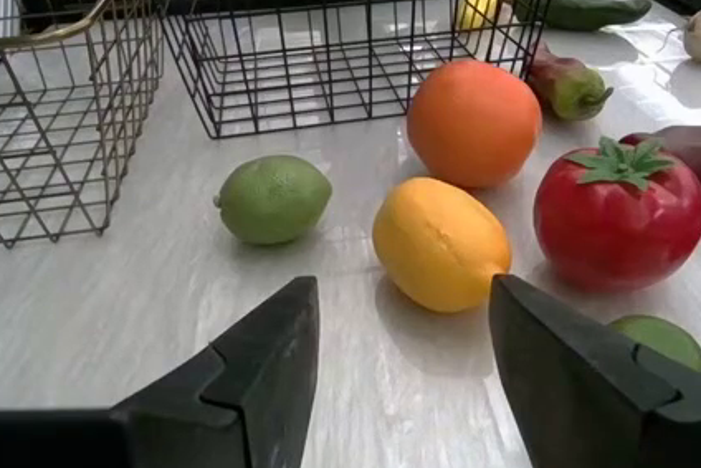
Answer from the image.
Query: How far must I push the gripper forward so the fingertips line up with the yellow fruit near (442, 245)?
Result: 4.3 inches ahead.
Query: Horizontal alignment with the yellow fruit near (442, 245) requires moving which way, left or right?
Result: The yellow fruit near (442, 245)? right.
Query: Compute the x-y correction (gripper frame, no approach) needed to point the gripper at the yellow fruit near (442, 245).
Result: Move the gripper 1.0 inches to the right and 1.5 inches down.
